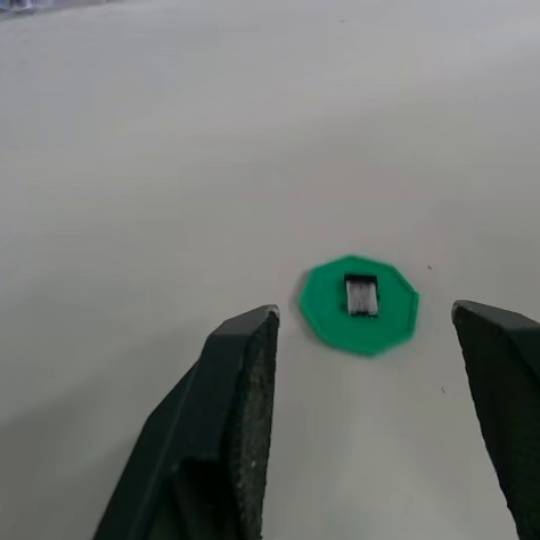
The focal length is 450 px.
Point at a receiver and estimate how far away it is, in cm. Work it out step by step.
Pixel: (359, 294)
Endpoints: (345, 296), (377, 294)
Span in the image = √((377 − 345)² + (296 − 294)²) = 32 px
Real span ≈ 1.3 cm
Depth = focal length × real span / span in the image = 450 × 1.3 / 32 = 18.3 cm
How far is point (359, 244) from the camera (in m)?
0.21
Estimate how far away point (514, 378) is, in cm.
7.2
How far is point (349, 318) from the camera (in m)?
0.18
